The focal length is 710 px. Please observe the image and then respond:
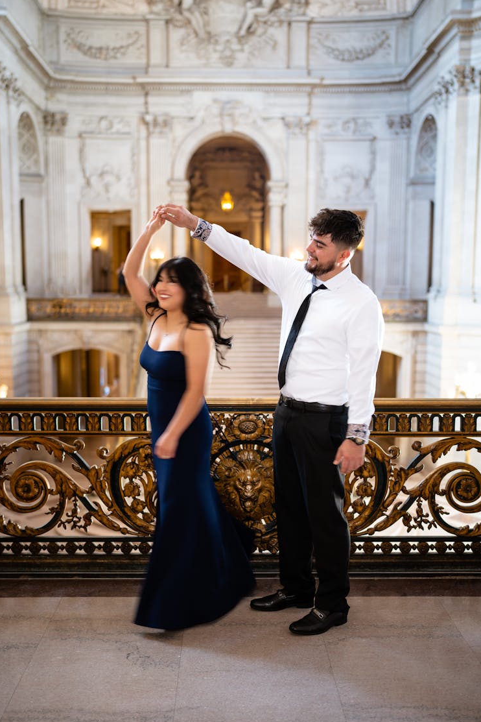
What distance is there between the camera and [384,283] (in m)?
23.7

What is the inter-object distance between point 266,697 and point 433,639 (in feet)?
3.12

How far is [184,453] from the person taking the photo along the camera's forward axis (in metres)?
3.41

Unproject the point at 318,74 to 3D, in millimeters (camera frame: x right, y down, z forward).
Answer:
(2541, -9320, 23033)

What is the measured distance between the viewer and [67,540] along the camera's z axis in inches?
164

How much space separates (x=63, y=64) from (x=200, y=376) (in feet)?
74.1

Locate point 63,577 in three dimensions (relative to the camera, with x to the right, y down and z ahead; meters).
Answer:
(-1.03, 1.25, 4.11)

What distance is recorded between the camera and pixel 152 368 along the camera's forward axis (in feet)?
11.0

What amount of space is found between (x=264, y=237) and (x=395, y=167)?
7.07m

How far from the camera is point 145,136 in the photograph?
23514 millimetres

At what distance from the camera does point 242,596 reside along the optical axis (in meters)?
3.70

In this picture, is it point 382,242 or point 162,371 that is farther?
point 382,242

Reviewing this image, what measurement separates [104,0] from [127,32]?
1.29 metres

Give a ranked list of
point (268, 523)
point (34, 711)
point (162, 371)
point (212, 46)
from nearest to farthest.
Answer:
point (34, 711) → point (162, 371) → point (268, 523) → point (212, 46)

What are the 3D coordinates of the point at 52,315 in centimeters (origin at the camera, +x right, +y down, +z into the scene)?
(-557, -135, 2102)

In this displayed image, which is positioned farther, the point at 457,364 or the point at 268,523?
the point at 457,364

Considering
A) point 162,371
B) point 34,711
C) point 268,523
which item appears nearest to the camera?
point 34,711

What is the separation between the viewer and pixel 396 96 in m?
22.9

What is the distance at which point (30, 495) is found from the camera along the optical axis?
13.8 feet

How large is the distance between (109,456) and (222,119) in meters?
20.7

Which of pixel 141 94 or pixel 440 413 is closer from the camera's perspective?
pixel 440 413

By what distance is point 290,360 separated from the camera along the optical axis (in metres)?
3.47

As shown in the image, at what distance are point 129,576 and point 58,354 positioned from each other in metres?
20.2
